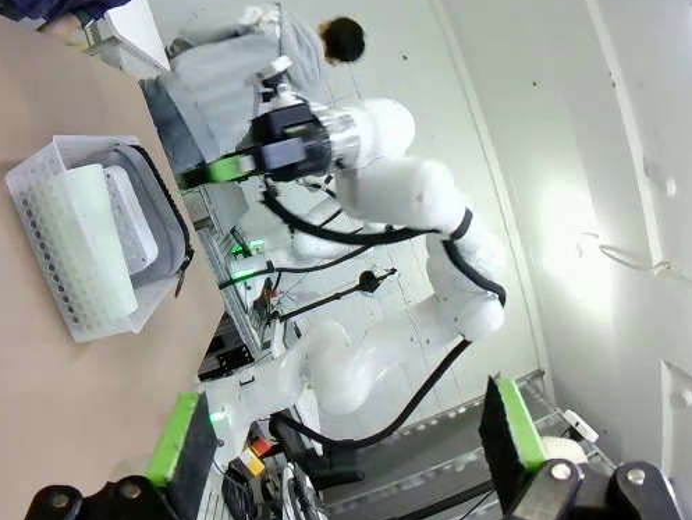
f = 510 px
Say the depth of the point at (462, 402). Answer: around 149 inches
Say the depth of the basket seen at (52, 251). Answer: around 18 inches
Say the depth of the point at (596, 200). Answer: around 95 inches
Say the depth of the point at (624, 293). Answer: around 96 inches
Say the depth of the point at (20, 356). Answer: around 15 inches
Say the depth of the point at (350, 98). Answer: around 132 inches
